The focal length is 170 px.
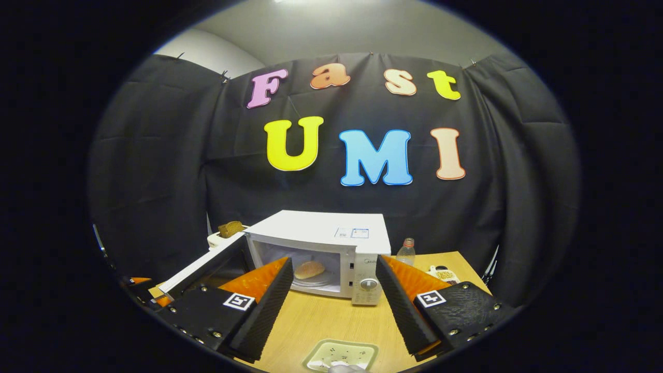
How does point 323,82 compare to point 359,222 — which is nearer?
point 359,222

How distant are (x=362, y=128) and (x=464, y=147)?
554 millimetres

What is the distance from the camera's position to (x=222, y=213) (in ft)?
2.63

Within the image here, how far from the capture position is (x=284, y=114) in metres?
0.81

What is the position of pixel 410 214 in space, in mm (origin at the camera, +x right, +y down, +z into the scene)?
(368, 129, 715)

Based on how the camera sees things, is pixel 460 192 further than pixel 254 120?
No

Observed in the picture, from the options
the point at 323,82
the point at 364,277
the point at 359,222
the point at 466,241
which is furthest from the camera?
the point at 323,82

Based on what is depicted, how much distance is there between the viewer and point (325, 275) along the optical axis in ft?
1.45

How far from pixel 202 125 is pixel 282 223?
99.4 centimetres

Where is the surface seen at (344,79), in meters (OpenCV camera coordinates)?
(0.065, -0.710, 0.731)

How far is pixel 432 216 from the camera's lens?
68.6cm

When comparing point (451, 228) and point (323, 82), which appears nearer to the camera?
point (451, 228)

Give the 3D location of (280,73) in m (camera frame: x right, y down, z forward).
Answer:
(-0.345, -0.880, 0.793)

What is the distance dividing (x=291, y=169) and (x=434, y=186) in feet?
2.34

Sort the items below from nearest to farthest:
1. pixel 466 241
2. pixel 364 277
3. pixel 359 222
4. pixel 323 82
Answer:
1. pixel 364 277
2. pixel 359 222
3. pixel 466 241
4. pixel 323 82

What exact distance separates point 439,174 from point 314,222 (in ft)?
2.05

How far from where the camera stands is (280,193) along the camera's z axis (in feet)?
2.77

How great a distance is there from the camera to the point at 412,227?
2.343 feet

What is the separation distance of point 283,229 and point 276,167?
498 mm

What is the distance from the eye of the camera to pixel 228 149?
835 mm

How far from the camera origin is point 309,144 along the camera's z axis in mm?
792

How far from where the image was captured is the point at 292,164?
81.4 cm

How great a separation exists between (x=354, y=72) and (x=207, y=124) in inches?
39.67
